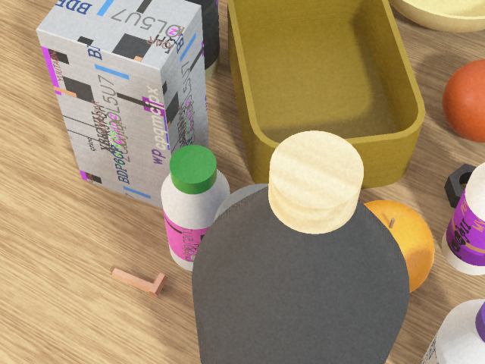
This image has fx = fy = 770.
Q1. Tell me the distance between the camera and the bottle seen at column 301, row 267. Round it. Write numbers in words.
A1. Twenty-six centimetres.

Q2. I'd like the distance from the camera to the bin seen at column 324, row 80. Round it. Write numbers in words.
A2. Sixty-seven centimetres.

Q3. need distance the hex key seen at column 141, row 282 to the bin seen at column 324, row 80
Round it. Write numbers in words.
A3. Twenty-four centimetres.

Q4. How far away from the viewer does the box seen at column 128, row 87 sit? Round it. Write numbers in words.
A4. Forty-eight centimetres.

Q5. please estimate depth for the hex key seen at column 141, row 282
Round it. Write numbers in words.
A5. Fifty-six centimetres.

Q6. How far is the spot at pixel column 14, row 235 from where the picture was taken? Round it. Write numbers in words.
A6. Fifty-nine centimetres.

